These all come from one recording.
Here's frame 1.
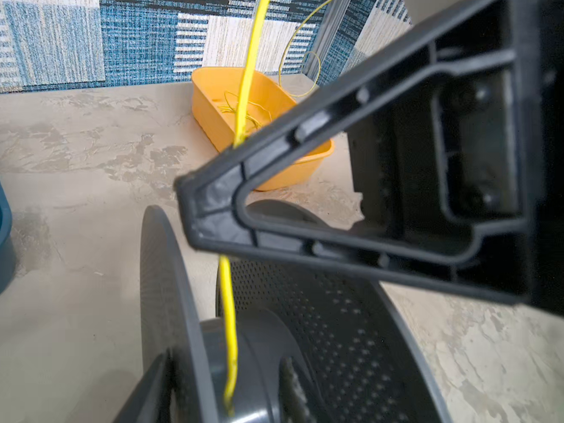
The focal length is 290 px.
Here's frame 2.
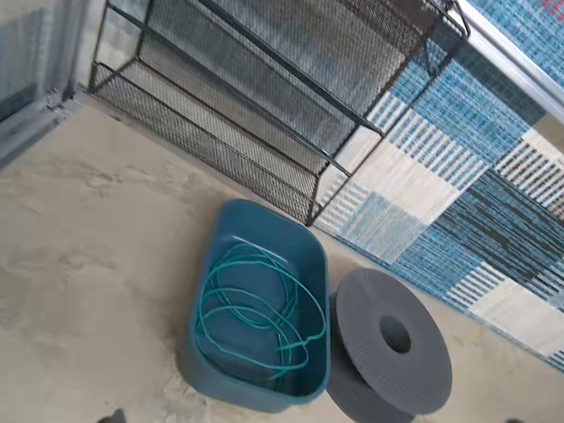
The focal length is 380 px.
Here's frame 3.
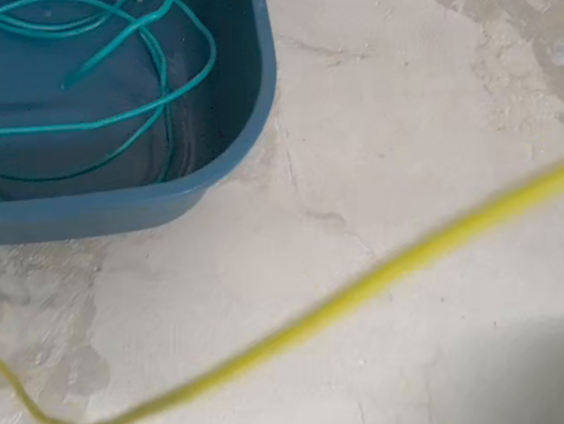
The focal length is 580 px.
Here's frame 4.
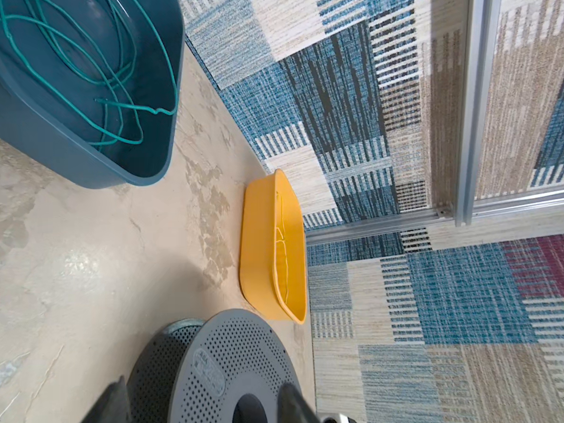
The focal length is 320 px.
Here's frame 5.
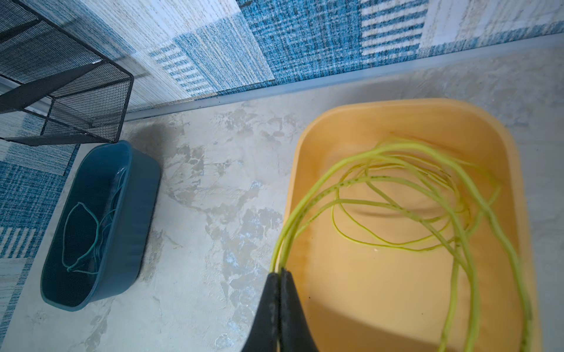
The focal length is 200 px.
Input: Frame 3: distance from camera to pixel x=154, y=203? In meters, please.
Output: 0.188 metres
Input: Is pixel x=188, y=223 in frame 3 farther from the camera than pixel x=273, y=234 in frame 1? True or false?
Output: True
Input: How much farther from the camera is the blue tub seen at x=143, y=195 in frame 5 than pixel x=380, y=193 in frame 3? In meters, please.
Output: 0.050 metres
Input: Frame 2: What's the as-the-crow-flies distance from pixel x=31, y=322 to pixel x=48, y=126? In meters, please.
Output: 0.273 metres
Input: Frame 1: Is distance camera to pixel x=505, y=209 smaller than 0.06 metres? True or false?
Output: False
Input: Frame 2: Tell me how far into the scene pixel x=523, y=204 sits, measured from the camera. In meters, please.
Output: 0.634 metres
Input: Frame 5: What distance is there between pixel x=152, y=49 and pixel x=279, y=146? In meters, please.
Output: 0.265 metres
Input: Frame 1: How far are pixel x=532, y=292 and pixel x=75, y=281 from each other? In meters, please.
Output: 0.302 metres
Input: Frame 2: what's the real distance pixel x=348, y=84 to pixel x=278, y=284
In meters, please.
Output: 0.296 metres
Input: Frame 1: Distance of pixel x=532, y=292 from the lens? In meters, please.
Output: 0.076 metres
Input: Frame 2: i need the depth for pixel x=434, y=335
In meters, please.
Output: 0.547 metres
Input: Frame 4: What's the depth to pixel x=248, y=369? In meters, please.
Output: 0.312 metres
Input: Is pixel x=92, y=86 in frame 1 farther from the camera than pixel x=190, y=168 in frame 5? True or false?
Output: True
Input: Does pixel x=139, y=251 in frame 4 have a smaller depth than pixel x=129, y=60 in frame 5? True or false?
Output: True
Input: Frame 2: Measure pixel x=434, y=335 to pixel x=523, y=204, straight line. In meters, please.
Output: 0.283 metres
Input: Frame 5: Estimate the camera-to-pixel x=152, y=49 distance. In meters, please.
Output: 0.329 metres
